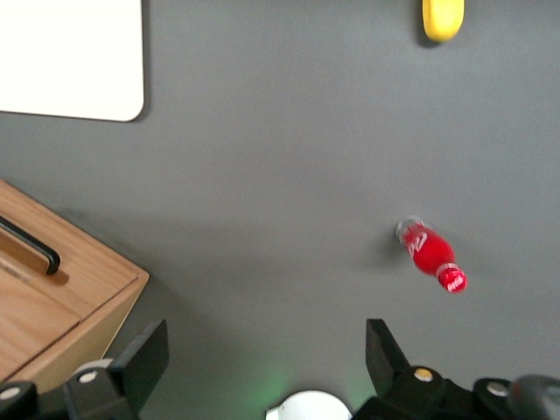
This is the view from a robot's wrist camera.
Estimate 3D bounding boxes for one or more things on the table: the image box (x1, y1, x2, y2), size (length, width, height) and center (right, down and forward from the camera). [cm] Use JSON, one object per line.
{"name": "red bottle", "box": [396, 216, 468, 293], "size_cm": [4.1, 4.1, 19.0], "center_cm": [19.7, 4.8, 46.1]}

